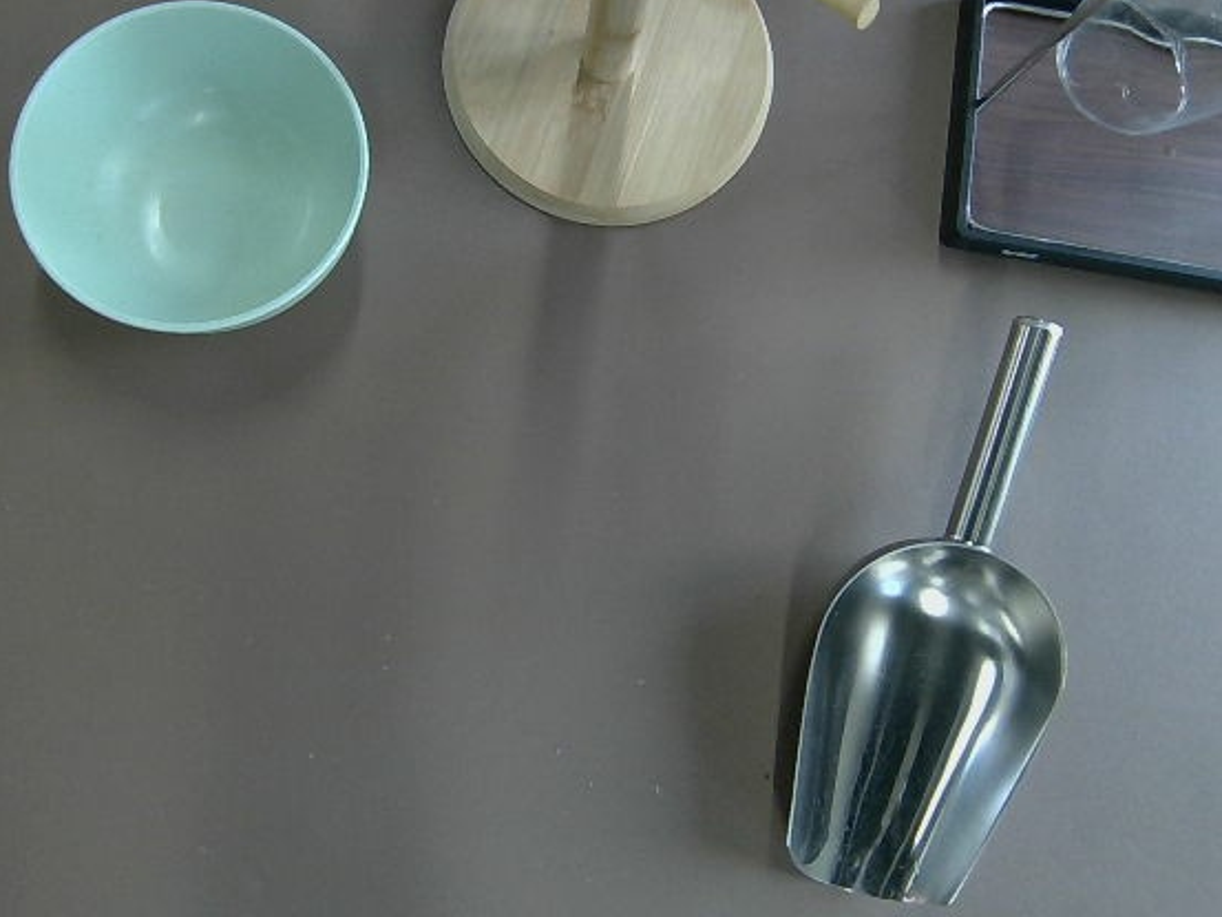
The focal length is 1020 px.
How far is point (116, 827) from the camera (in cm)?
39.8
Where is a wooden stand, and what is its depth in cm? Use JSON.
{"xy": [608, 67], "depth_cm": 44.3}
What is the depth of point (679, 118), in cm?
45.6
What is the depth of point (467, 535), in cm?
42.7
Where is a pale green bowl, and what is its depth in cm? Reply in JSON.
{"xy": [188, 164], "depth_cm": 43.8}
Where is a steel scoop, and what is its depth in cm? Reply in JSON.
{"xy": [933, 708], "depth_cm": 41.2}
